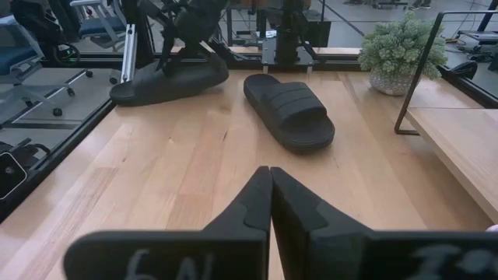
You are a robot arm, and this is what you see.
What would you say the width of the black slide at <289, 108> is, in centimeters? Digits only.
8.9
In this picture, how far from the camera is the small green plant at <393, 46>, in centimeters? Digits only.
43.7
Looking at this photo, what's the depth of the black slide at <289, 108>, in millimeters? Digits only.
374
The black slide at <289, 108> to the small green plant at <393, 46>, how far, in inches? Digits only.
9.1
